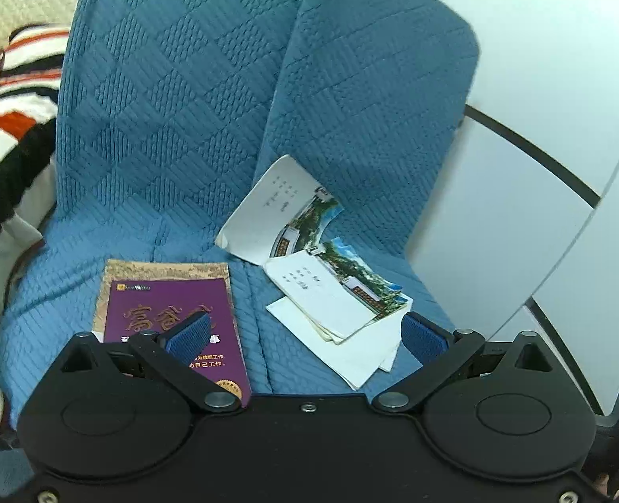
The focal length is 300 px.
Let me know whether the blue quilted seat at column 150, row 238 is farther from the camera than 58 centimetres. No
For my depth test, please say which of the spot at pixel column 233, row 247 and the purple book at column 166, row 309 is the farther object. spot at pixel column 233, row 247
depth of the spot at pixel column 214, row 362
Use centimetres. 29.8
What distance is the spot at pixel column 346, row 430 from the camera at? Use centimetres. 5.3
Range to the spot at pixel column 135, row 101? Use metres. 0.362
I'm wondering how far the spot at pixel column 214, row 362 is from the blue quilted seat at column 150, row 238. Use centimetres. 27.4
